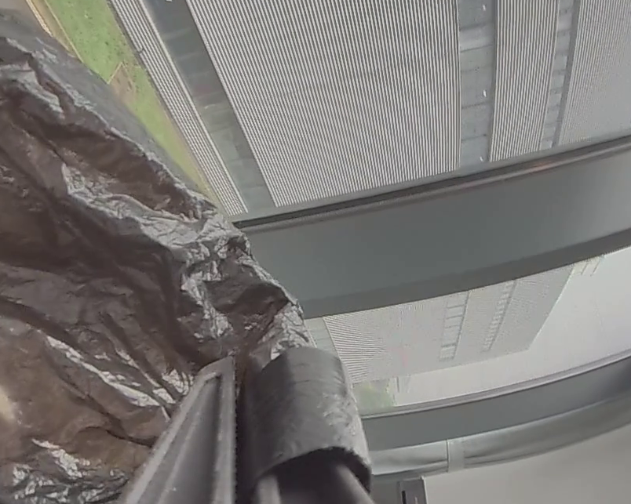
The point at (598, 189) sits 0.566 m from the camera.
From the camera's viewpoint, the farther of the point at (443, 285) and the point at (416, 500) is the point at (416, 500).
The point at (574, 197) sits 0.571 m from the camera.
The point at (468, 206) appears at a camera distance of 0.616 m.
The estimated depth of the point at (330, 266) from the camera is 0.615 m.
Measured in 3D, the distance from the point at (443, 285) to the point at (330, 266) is 0.164 m.
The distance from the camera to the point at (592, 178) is 0.576 m.
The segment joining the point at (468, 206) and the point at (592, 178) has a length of 0.203 m.
